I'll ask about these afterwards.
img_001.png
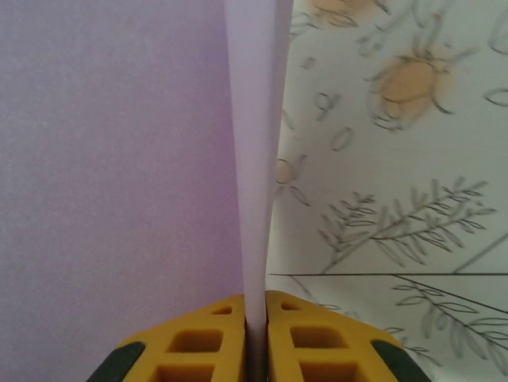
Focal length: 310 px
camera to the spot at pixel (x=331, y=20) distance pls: 9.4 centimeters
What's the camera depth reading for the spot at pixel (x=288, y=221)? 11.6 centimeters
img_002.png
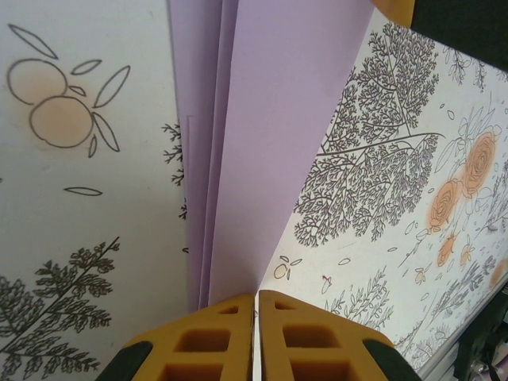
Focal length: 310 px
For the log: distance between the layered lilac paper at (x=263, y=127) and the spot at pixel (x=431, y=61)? 8.8 centimeters
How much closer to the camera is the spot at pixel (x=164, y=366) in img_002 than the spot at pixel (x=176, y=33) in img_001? 4.6 centimeters
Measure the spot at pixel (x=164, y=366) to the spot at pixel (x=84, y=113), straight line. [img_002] 5.0 centimeters
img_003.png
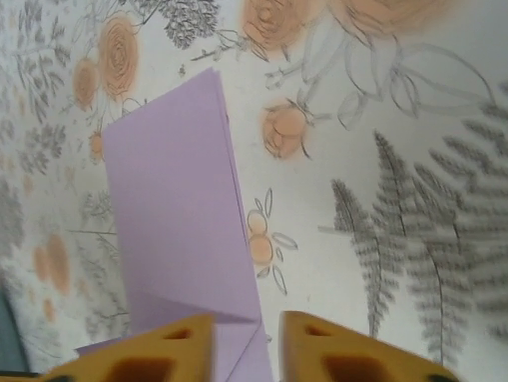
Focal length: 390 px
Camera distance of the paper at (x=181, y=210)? 17.5 centimeters
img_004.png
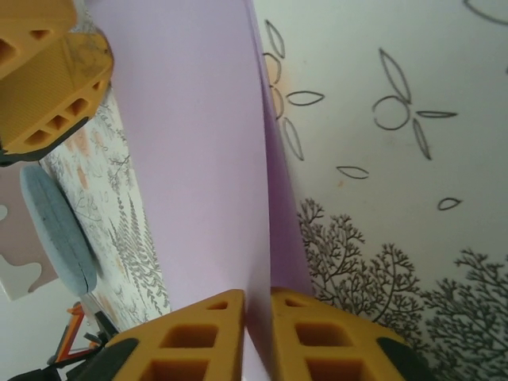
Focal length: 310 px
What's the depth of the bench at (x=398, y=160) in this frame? 6.0 centimeters
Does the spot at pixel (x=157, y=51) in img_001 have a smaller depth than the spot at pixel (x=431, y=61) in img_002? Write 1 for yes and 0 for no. 1
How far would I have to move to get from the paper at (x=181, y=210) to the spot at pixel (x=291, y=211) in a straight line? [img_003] 6.3 centimeters
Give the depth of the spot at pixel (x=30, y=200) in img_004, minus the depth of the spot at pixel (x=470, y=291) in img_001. 25.5 centimeters
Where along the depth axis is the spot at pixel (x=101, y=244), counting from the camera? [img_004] 29.4 centimeters
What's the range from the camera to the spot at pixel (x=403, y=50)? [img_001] 8.2 centimeters
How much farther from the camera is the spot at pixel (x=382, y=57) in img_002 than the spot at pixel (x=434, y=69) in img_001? 2.8 centimeters
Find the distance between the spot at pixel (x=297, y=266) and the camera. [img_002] 11.0 centimeters
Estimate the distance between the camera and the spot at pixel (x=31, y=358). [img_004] 61.1 centimeters
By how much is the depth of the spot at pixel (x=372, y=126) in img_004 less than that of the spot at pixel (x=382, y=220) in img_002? 7.4 centimeters
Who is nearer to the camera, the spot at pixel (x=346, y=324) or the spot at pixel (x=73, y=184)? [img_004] the spot at pixel (x=346, y=324)
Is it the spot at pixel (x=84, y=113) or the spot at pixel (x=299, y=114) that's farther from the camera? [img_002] the spot at pixel (x=299, y=114)
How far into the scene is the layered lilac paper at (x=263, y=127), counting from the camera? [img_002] 8.2 centimeters
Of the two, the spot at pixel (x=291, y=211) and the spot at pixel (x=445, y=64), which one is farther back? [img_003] the spot at pixel (x=291, y=211)
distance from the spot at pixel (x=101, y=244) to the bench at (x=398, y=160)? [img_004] 29.6 centimeters
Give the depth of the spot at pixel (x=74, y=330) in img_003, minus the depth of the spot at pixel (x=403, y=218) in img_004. 22.0 centimeters
